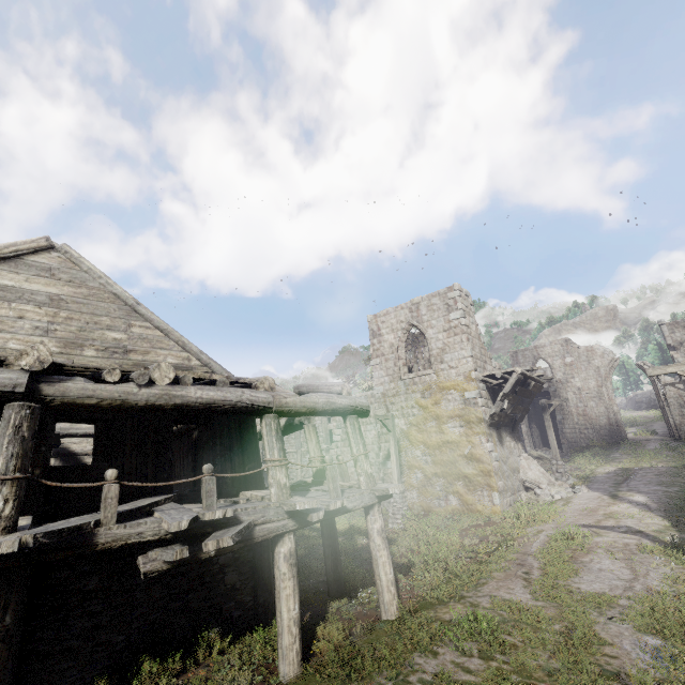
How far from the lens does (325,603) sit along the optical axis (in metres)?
8.82

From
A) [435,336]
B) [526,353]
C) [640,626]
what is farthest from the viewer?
[526,353]

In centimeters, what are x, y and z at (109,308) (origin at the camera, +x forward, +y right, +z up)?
(845, -574, 83)

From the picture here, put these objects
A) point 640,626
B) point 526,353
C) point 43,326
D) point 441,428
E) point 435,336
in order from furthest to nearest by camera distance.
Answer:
point 526,353 > point 435,336 > point 441,428 > point 43,326 > point 640,626

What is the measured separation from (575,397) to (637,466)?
1373 centimetres

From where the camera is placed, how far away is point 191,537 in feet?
19.4

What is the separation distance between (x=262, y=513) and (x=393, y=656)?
3.28 m

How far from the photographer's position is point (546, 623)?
643 centimetres

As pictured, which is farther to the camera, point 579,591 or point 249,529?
point 579,591

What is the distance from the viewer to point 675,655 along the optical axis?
17.5 feet

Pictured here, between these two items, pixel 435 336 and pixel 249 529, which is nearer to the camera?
pixel 249 529

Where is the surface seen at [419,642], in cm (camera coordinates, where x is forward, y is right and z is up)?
(613, 137, -538)

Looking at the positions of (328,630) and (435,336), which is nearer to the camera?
(328,630)

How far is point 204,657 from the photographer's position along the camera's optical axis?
6.72m

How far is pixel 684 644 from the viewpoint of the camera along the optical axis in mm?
5578

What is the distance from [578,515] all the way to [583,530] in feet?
6.67

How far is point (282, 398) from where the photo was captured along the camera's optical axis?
7852mm

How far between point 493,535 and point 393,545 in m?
3.93

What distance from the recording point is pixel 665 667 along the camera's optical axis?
16.4 feet

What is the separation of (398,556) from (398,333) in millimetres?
11473

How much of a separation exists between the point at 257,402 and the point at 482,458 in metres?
12.5

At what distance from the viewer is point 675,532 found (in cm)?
1057

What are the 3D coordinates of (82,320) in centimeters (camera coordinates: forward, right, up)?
(803, -609, 51)
